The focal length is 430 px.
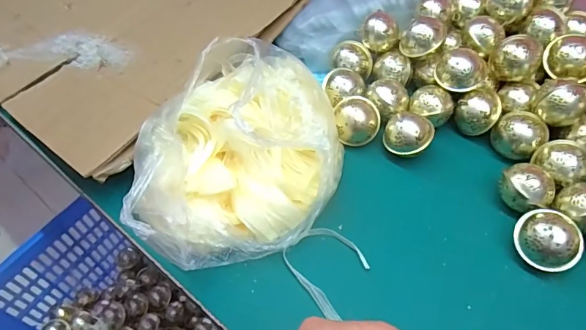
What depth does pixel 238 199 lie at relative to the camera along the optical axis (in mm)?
482

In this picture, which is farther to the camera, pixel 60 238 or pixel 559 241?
pixel 60 238

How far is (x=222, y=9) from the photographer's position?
738 millimetres

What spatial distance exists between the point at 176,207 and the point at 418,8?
0.455 m

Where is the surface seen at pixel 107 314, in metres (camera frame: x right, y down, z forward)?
(-0.446, 0.360, 1.038)

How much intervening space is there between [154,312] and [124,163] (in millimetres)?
661

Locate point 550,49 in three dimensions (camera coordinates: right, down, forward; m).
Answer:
(0.351, -0.157, 0.588)

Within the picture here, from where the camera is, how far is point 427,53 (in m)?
0.603

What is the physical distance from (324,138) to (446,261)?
193 millimetres

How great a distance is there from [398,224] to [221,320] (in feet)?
0.755

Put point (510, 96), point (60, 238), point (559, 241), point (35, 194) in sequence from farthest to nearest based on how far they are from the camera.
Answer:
point (35, 194) > point (60, 238) > point (510, 96) > point (559, 241)

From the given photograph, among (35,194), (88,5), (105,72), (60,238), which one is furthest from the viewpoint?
(35,194)

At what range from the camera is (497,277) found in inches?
18.27

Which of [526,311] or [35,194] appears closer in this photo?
[526,311]

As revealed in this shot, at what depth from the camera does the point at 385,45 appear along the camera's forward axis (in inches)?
24.77

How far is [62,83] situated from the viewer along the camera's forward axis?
0.666 metres

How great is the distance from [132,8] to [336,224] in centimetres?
54.5

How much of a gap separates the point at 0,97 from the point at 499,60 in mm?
734

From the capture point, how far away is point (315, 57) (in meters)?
0.666

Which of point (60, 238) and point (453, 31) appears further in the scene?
point (60, 238)

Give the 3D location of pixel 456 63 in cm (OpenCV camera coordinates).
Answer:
(21.1, -13.1, 55.6)

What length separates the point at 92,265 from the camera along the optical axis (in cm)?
113.7

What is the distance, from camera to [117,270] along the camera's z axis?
1.209m
